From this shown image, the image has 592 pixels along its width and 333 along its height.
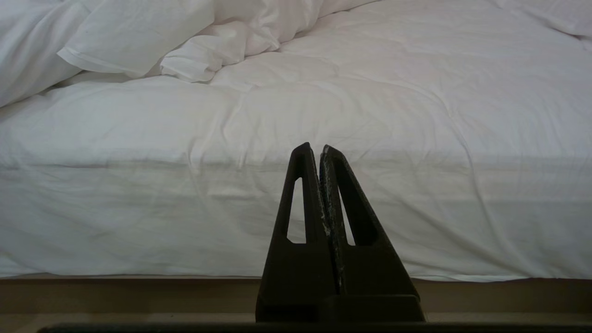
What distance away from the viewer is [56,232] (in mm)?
457

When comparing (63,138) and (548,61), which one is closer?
(63,138)

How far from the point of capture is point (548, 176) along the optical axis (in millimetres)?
384

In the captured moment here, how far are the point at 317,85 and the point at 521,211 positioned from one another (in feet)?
1.102

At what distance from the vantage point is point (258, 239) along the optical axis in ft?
1.471

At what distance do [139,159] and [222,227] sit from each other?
146mm

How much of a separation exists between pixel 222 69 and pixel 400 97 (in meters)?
0.305

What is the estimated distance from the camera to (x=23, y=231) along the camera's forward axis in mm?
461

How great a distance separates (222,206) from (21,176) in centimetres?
27.9

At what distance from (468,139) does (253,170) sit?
28.4cm

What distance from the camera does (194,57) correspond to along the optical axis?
488 mm

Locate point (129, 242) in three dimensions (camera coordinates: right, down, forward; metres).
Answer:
(-0.254, 0.113, 0.457)

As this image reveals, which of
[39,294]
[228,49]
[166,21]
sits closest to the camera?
[166,21]

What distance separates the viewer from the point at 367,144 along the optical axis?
15.08 inches

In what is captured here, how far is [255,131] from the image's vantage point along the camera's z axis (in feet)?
1.308

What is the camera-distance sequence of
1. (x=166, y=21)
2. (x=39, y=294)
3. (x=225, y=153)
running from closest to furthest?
(x=225, y=153) → (x=166, y=21) → (x=39, y=294)

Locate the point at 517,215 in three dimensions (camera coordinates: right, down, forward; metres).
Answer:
(0.302, 0.064, 0.405)

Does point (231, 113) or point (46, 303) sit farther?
point (46, 303)

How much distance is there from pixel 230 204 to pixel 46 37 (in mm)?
393

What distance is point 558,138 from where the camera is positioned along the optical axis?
1.287ft

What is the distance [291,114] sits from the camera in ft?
1.355

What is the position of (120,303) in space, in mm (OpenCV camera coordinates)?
(-447, 344, 760)

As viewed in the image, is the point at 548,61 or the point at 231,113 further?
the point at 548,61
